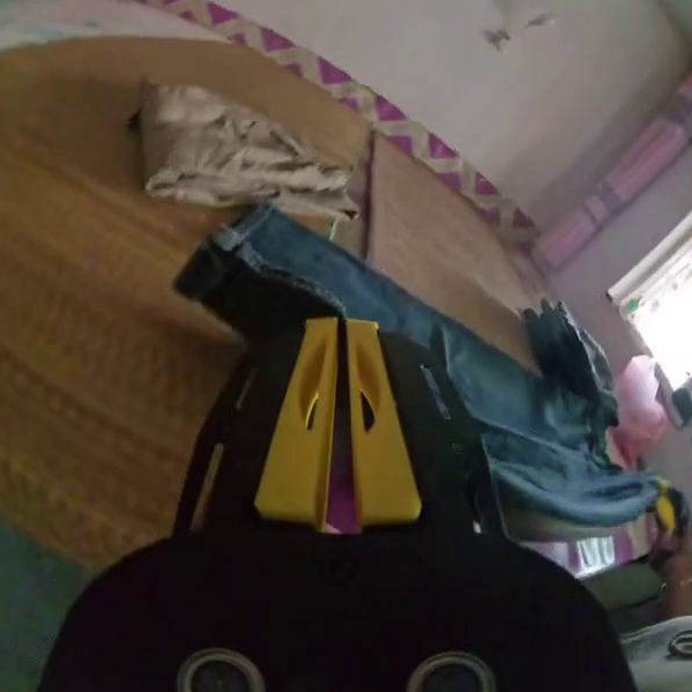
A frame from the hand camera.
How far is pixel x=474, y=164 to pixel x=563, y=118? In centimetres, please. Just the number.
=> 73.3
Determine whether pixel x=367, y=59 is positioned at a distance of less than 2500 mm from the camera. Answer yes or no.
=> yes
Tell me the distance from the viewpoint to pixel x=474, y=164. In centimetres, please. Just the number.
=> 182.5
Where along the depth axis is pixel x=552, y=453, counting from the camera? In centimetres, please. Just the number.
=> 56.8
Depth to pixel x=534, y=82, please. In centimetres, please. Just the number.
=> 139.2
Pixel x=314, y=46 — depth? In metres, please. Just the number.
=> 1.380
